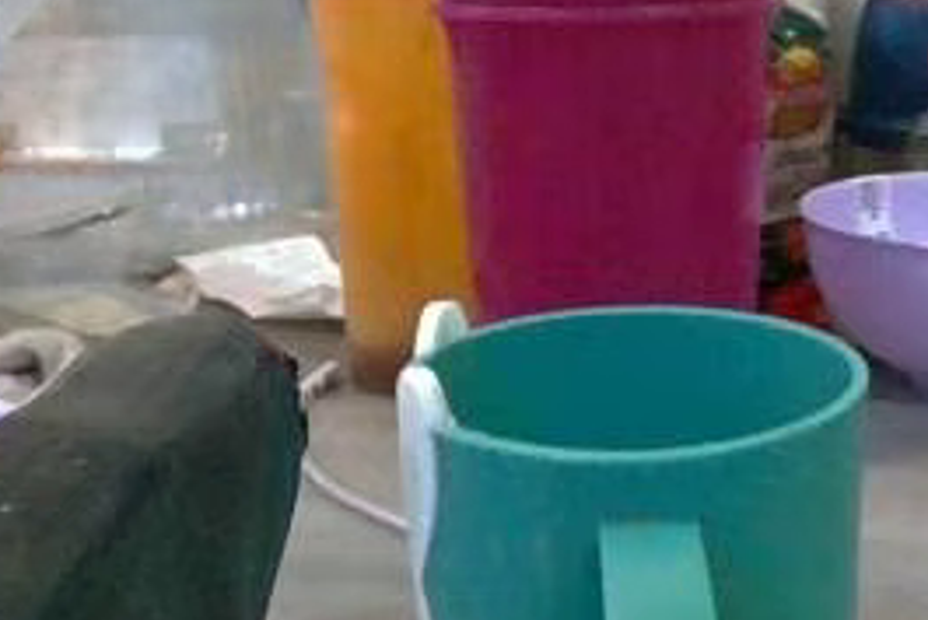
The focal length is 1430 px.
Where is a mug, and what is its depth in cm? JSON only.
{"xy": [632, 478], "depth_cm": 20.5}
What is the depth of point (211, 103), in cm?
72.9
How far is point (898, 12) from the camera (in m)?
0.615
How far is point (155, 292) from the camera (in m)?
0.610
